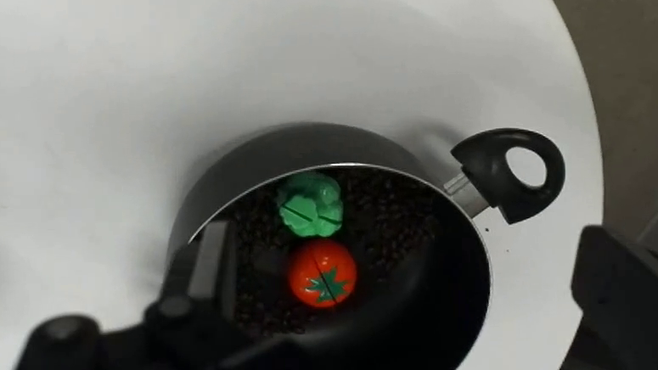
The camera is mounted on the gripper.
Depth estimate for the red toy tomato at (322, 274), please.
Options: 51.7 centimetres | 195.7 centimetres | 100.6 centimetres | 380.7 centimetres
51.7 centimetres
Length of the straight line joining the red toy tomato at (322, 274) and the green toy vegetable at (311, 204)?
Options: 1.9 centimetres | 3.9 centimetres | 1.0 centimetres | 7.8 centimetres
7.8 centimetres
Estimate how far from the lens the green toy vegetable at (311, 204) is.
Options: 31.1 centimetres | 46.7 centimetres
46.7 centimetres
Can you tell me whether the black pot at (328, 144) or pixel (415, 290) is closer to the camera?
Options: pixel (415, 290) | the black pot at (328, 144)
the black pot at (328, 144)
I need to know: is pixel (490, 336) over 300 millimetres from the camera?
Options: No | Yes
Yes
